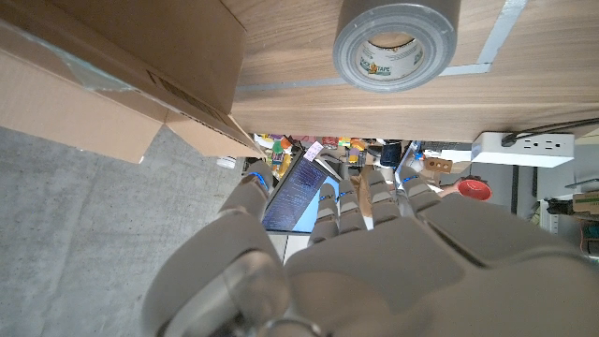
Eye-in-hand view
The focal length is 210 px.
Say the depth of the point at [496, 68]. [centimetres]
29.9 cm.

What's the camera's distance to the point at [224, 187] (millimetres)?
1565 mm.

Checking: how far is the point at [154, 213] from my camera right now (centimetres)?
112.2 cm.

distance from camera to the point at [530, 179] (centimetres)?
174.1 cm.

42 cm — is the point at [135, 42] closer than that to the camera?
Yes.

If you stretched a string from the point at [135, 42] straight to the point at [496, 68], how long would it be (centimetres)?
46.1 cm.

